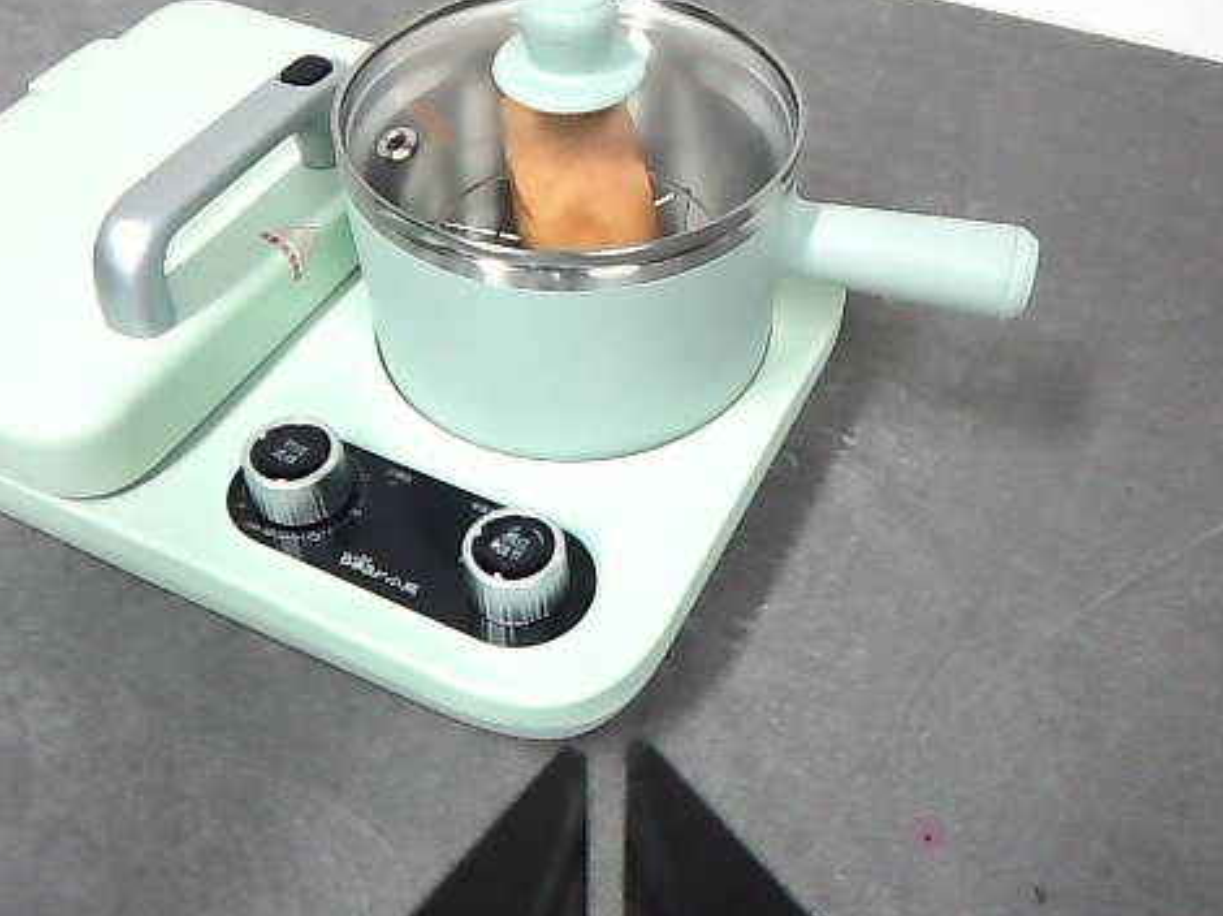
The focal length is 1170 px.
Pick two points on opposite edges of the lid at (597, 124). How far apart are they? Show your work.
True span ≈ 15.6 cm
Edges: (346, 187), (790, 76)
Span in pixels = sqrt((790 - 346)^2 + (187 - 76)^2) = 458 px
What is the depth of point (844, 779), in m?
0.40
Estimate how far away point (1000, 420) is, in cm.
50.4
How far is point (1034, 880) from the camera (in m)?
0.38
